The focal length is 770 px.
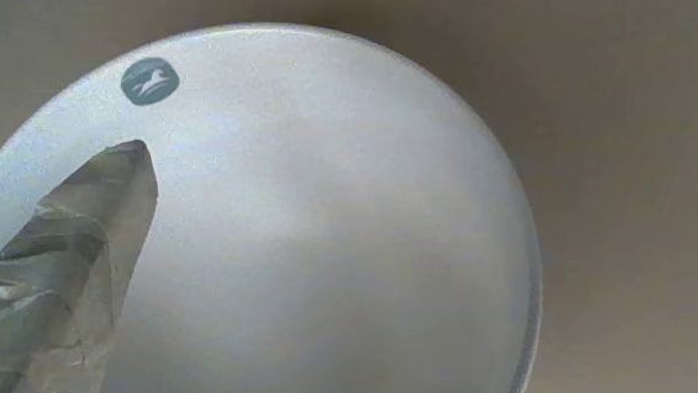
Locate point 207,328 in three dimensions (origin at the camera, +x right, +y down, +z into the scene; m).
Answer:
(-0.036, 0.033, 0.193)

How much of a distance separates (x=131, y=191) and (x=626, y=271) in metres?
0.148

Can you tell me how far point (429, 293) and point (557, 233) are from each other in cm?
5.7

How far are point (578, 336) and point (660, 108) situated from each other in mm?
81

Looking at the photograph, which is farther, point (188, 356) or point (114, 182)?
point (188, 356)

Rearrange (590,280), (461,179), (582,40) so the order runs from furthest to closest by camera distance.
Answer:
(582,40) > (590,280) > (461,179)

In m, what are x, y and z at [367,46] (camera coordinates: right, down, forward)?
(0.004, -0.036, 0.185)

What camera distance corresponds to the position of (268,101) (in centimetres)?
20.3

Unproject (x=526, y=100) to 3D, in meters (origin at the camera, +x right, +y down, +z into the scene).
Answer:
(0.056, -0.030, 0.240)

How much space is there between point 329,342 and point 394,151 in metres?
0.051

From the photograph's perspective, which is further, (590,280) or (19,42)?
(19,42)

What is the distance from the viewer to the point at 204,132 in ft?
0.673

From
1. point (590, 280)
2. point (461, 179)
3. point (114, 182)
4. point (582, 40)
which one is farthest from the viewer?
point (582, 40)

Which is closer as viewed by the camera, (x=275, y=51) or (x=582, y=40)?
(x=275, y=51)

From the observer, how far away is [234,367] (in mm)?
188

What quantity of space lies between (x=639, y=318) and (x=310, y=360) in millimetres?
91

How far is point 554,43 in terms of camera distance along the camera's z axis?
0.250 metres

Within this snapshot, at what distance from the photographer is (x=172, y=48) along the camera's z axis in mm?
189

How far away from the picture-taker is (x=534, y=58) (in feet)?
0.812

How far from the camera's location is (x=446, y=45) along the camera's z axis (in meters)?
0.251

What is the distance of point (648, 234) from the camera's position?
21.8 centimetres

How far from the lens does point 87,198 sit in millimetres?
112

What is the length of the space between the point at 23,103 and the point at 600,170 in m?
0.186
